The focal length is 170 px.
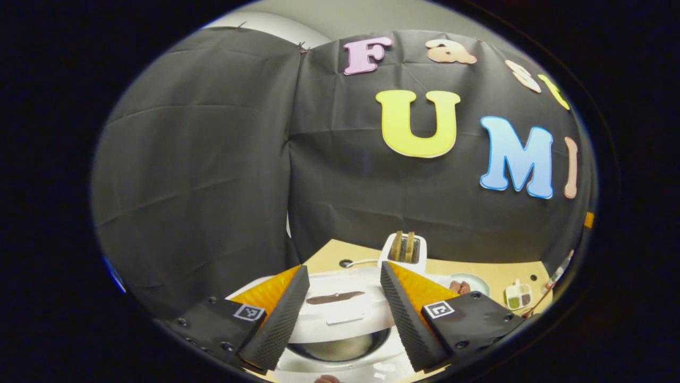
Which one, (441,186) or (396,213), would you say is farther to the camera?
(396,213)

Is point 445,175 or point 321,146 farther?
point 321,146

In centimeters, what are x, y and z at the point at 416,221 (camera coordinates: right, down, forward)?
(31.6, 12.9, 65.2)

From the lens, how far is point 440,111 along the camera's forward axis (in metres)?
0.513

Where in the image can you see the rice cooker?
[342, 314]

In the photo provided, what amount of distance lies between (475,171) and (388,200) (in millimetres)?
393

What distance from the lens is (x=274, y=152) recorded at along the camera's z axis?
2.693 feet

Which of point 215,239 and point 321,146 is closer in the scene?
point 215,239

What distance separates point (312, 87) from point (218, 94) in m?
0.527

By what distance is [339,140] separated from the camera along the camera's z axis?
0.760 metres

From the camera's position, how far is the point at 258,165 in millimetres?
750

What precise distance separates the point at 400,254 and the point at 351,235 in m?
0.380

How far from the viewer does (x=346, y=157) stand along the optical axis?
759 millimetres

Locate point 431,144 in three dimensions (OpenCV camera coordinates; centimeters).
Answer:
(35.5, -21.8, 56.9)

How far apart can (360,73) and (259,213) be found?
95.1 centimetres

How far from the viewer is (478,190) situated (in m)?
0.493

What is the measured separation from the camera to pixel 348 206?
2.632 ft

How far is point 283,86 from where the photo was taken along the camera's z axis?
762 mm
